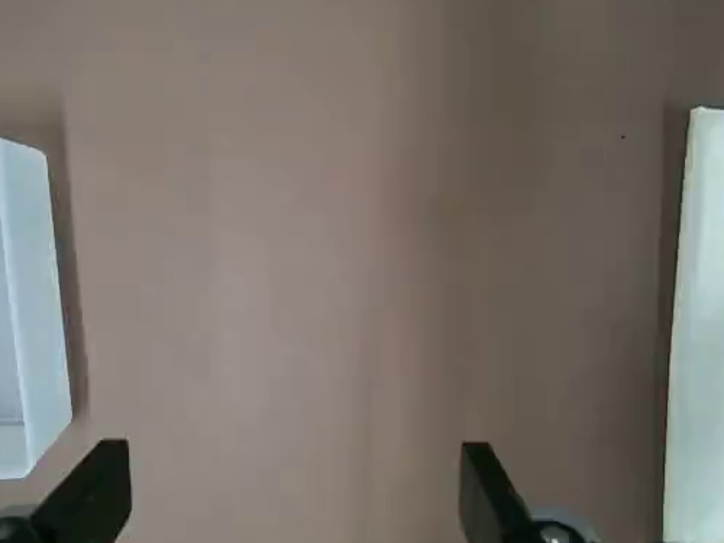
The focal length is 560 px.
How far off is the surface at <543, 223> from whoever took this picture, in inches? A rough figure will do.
24

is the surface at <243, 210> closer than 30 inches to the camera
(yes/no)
yes

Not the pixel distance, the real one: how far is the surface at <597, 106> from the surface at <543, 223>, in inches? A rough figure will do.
5

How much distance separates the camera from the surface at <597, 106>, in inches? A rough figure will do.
23

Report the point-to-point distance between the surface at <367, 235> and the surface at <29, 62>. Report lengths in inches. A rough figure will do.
16

